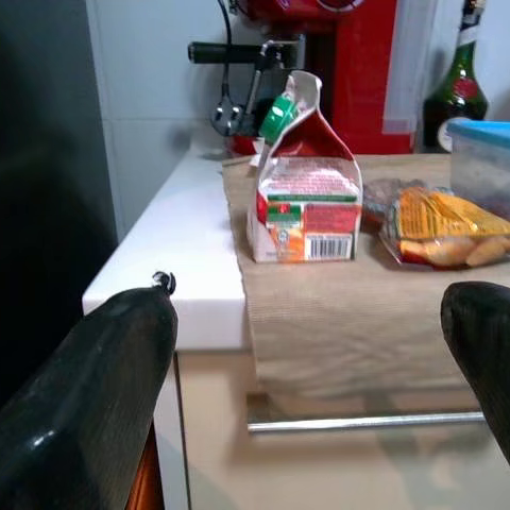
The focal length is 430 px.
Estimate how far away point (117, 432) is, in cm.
6.9
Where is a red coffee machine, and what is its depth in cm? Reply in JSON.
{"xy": [346, 63], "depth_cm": 52.8}
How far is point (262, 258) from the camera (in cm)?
27.8
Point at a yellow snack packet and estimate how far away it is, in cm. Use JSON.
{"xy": [444, 222], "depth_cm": 27.8}
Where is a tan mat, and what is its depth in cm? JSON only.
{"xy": [358, 308], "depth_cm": 24.8}
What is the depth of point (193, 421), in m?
0.30
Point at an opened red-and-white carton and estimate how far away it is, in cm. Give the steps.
Position in the image: (304, 192)
Edges: (299, 263), (319, 79)
Size in pixels = √((319 - 299)² + (263 - 79)²) = 185 px
Actual size ≈ 11.3 cm
Distance = focal length · actual size / size in pixels = 430 · 11.3 / 185 = 26.3 cm
